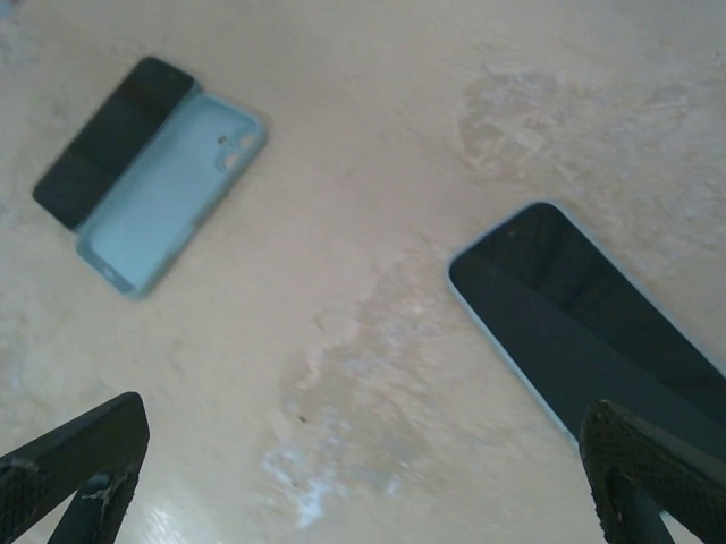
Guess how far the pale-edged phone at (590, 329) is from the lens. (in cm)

22

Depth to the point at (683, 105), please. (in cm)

25

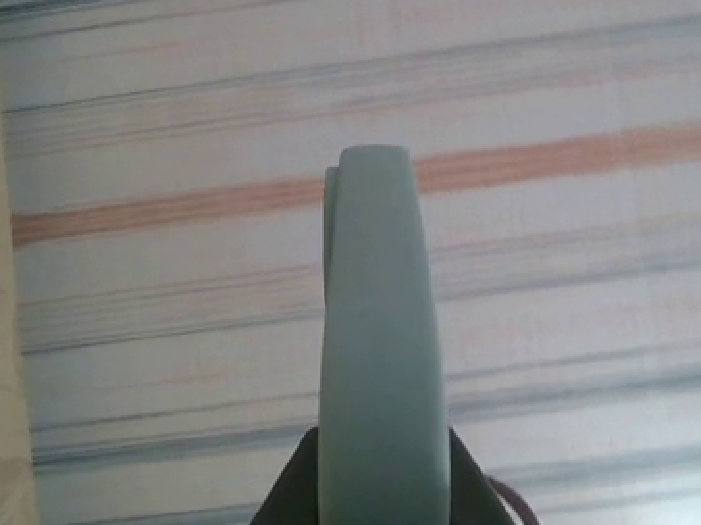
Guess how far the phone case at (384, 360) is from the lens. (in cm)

8

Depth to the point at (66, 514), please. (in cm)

74

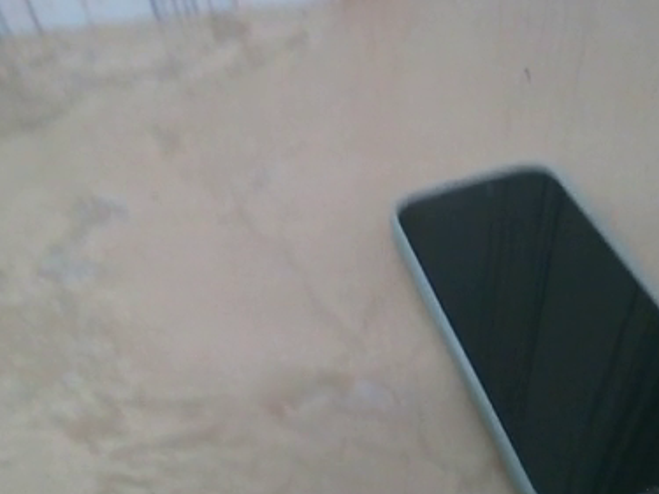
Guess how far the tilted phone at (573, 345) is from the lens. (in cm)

24

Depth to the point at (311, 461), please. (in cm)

23

